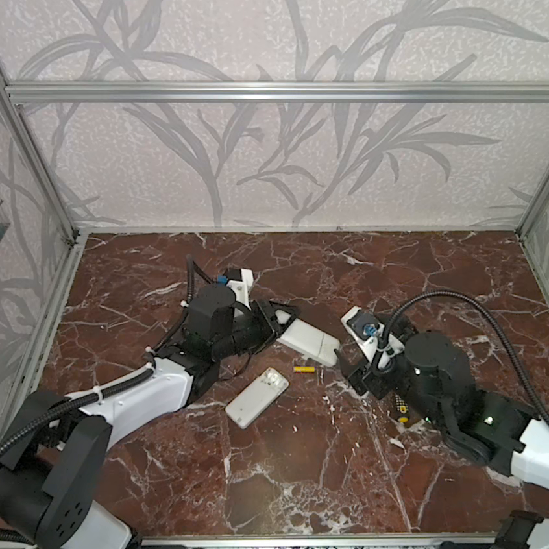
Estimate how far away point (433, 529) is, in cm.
80.4
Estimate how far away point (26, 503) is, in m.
0.448
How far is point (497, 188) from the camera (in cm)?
120.5
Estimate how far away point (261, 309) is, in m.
0.767
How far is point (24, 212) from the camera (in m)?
1.088
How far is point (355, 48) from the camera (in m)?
0.932
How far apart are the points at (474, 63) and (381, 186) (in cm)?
34.0
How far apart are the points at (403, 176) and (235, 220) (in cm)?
44.2
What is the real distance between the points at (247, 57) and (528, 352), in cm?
84.9
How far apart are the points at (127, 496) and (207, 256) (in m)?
0.569
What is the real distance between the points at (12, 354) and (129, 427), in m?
0.635
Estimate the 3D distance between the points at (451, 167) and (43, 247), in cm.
101.6
